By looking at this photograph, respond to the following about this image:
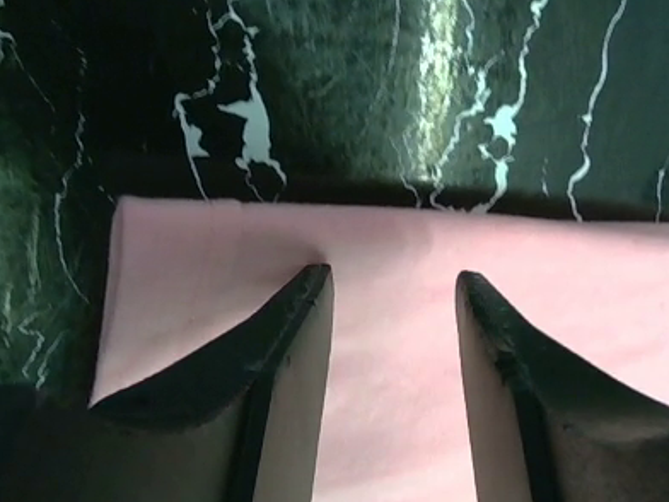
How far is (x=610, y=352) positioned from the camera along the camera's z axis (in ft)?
0.74

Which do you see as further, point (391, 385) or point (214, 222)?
point (391, 385)

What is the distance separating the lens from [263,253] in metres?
0.15

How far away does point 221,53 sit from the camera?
0.419 ft

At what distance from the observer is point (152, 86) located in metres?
0.13

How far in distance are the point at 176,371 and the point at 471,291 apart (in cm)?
6.3

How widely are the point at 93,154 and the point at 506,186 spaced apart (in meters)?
0.10

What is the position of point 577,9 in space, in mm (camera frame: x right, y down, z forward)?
(60, -59, 154)

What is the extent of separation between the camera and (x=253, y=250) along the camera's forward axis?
15.1 cm

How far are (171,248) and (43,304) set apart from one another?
2.7 centimetres

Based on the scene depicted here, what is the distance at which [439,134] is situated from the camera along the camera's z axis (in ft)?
0.52

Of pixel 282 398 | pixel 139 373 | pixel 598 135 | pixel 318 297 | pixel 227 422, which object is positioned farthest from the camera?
pixel 598 135

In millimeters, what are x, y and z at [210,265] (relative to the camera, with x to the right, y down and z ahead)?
(-27, 3, 149)

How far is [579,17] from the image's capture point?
156mm

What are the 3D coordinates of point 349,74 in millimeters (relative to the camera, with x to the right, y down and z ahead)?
(3, -38, 140)

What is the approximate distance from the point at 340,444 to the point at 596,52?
129 mm

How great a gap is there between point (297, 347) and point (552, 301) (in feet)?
0.40

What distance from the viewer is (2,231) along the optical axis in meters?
0.13

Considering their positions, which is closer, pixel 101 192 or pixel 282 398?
pixel 282 398

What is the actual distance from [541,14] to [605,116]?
0.138 ft

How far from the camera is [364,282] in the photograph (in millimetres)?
168

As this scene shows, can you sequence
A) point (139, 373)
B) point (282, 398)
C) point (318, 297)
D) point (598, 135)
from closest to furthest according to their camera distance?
point (282, 398)
point (318, 297)
point (139, 373)
point (598, 135)

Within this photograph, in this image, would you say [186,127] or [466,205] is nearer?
[186,127]
